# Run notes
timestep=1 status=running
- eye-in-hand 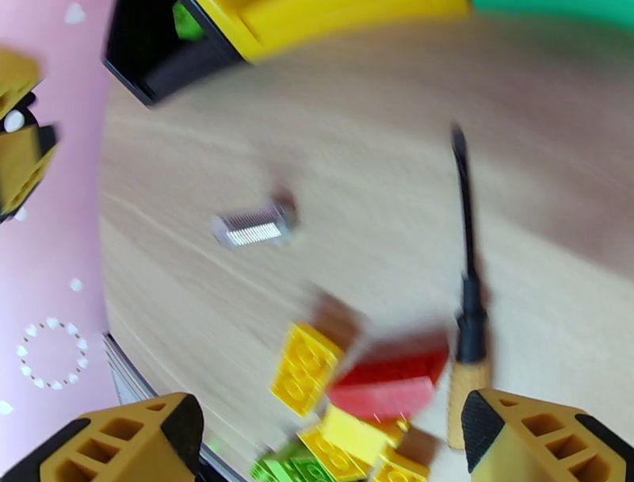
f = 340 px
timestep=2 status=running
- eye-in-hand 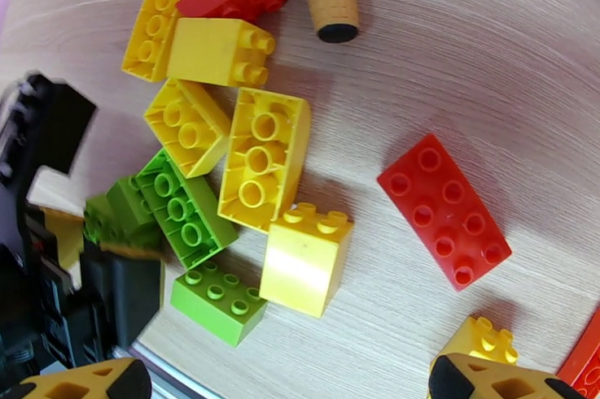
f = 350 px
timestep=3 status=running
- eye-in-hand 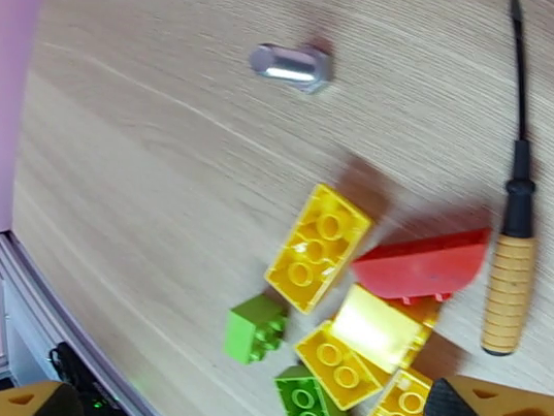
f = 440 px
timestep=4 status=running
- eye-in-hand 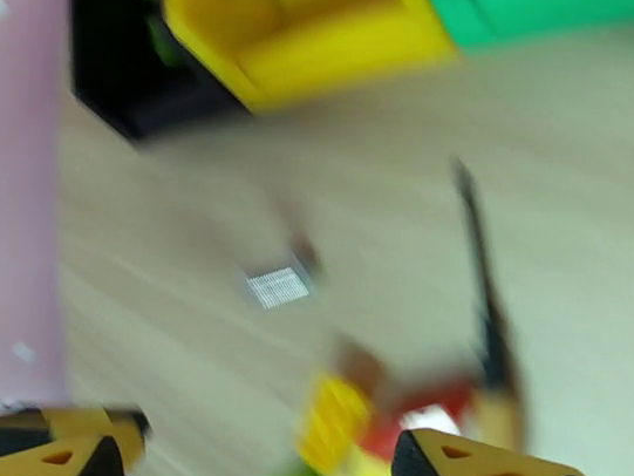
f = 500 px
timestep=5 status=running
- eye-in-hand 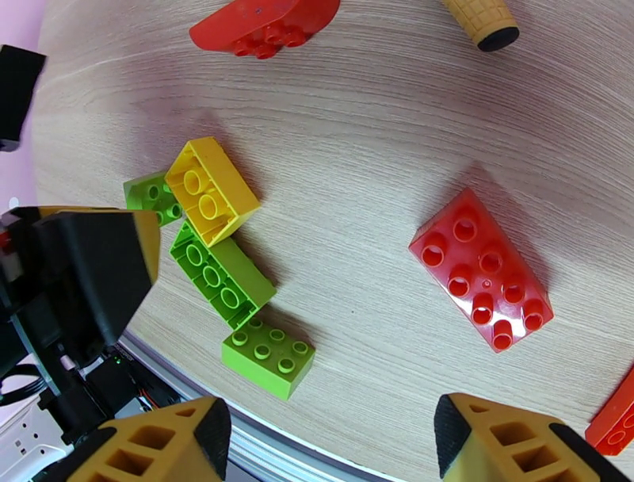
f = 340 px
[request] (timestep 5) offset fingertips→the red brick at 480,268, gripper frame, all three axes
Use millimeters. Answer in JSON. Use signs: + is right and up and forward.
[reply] {"right_mm": 53, "up_mm": 27, "forward_mm": 39}
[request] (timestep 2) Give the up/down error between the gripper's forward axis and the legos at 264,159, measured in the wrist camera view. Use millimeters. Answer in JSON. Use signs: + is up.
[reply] {"up_mm": 33}
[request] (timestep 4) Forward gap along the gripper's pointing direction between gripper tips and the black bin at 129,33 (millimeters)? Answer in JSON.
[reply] {"answer_mm": 309}
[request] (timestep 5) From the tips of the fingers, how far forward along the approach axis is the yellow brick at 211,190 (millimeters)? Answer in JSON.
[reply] {"answer_mm": 99}
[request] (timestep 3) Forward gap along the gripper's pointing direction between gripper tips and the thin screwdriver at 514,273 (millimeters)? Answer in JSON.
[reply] {"answer_mm": 66}
